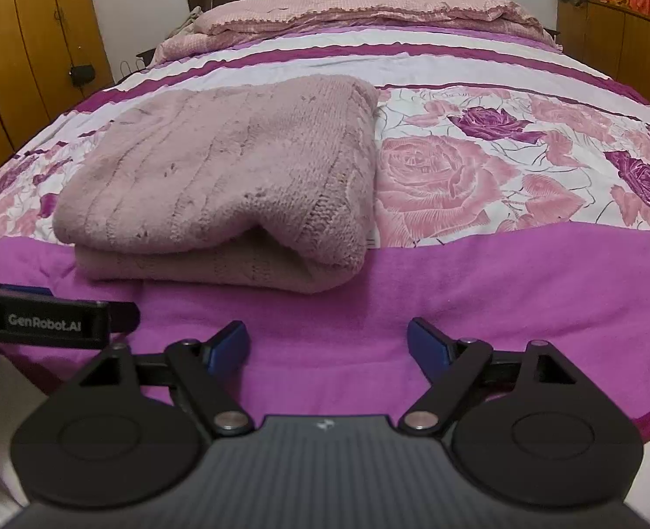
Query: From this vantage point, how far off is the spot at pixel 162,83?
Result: 61.1 cm
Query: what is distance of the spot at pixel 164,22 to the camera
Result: 171.5 cm
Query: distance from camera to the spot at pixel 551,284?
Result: 13.2 cm
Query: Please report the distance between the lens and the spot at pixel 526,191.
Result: 17.6 cm
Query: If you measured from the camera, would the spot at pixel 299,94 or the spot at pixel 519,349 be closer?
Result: The spot at pixel 519,349
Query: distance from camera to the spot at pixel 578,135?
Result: 23.5 cm
